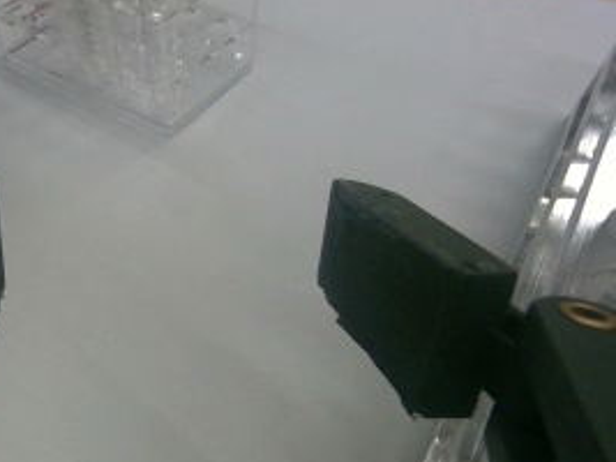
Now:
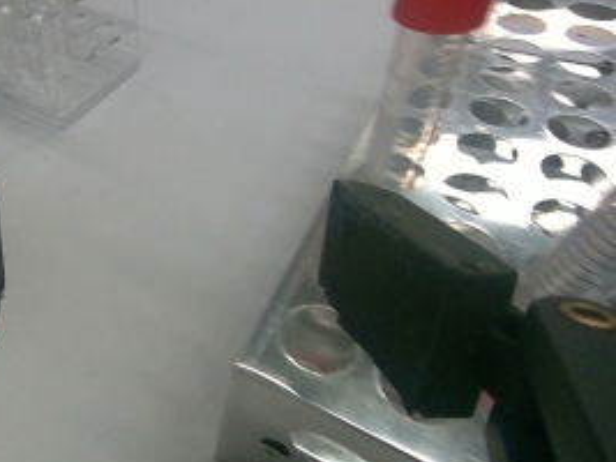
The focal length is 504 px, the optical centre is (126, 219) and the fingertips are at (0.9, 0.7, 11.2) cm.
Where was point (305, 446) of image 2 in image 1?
out of view
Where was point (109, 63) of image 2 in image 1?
[223, 65]
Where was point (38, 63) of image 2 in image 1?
[146, 64]
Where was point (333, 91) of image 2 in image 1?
[482, 103]
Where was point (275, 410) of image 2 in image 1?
out of view
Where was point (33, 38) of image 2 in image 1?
[143, 36]
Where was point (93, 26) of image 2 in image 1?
[205, 23]
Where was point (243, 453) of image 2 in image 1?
out of view
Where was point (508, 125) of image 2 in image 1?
out of view
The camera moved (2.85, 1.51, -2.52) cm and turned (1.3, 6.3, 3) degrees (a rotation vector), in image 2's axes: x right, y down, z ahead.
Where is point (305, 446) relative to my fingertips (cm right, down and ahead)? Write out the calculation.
Match in image 1: out of view, so can't triangulate
Depth by eye ≈ 13.1 cm
Right of the camera = (x - centre x) * depth / focal length = (305 - 126) * 13.1 / 504 = 4.7 cm
Down from the camera = (y - centre y) * depth / focal length = (446 - 219) * 13.1 / 504 = 5.9 cm
Offset = (right, down, depth) - fingertips = (4.7, 5.9, 13.1) - (0.9, 0.7, 11.2) = (3.8, 5.2, 1.9) cm
Between the fingers? no
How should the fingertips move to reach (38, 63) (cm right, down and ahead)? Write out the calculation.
Match in image 1: (146, 64)
Lens distortion: small
Corrected for the turn = (146, 64) rotated by (-1.3, -6.3, -3) degrees = (83, 77)
Parallax in x = 83 - 38 = 45 px
Pixels from centre = 83 - 126 = -43 px
Depth = (focal length * move right - pixels from centre * move ahead) / parallax = (504 * 2.85 - (-43) * (-2.52)) / 45 = (1436.4 - 108.36) / 45 = 1328.04 / 45 = 29.5 cm
Right of the camera = (x - centre x) * depth / focal length = (38 - 126) * 29.5 / 504 = -5.2 cm
Down from the camera = (y - centre y) * depth / focal length = (63 - 219) * 29.5 / 504 = -9.1 cm
Offset = (right, down, depth) - fingertips = (-5.2, -9.1, 29.5) - (0.9, 0.7, 11.2) = (-6.1, -9.8, 18.3) cm
Between the fingers? no
